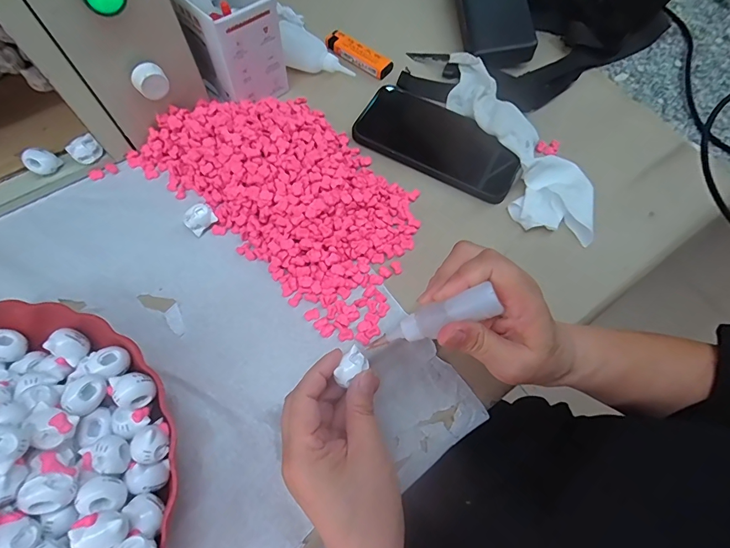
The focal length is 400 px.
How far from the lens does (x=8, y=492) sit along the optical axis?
21.2 centimetres

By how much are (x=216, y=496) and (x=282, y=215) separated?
21.4 centimetres

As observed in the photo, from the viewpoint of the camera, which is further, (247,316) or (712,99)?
(712,99)

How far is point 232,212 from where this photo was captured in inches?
13.85

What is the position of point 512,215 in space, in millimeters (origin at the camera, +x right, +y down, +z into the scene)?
(136, -54, 367)

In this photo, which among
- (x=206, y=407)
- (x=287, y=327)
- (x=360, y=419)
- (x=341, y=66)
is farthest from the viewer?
(x=341, y=66)

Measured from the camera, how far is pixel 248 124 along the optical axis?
1.165 feet

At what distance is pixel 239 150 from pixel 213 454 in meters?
0.24

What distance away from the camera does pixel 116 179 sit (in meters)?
0.38

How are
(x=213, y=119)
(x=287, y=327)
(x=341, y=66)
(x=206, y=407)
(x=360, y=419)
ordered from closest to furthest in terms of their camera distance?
(x=360, y=419), (x=206, y=407), (x=287, y=327), (x=213, y=119), (x=341, y=66)

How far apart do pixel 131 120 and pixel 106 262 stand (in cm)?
13.0

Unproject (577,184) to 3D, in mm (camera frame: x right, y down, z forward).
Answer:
(198, -84, 371)

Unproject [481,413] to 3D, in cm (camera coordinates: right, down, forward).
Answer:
(8.9, 10.6, 30.1)

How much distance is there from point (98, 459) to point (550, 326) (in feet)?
0.91

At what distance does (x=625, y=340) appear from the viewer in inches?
11.82

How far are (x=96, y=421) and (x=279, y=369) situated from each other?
120 millimetres

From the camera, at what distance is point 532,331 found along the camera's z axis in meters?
0.24

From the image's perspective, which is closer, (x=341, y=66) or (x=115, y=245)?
(x=115, y=245)

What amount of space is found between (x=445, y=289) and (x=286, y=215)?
0.16 metres

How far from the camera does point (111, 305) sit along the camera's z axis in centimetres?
32.3

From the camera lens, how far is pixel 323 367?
0.26 meters

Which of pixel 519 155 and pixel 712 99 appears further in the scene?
pixel 712 99

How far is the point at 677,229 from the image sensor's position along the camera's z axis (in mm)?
363
